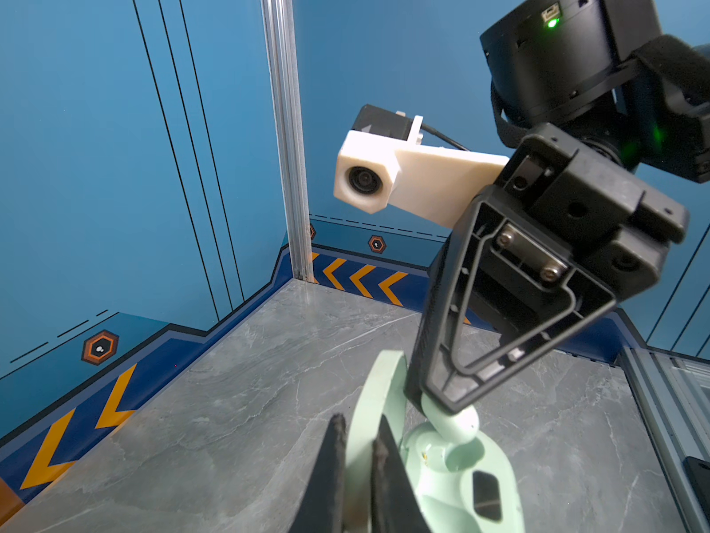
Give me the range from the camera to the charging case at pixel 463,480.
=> The distance between the lens and the charging case at pixel 463,480 is 10.1 cm.
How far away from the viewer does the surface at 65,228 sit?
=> Seen from the camera, the surface at 65,228 lies at a depth of 37.2 cm.
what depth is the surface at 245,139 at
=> From the lens, the surface at 245,139 is about 59.7 cm away.
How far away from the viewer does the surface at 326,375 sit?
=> The distance between the lens and the surface at 326,375 is 52.6 cm.
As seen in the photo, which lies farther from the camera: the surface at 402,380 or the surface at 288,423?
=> Between the surface at 402,380 and the surface at 288,423, the greater distance from the camera belongs to the surface at 288,423.
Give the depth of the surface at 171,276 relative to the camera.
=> Looking through the camera, the surface at 171,276 is about 51.1 cm away.
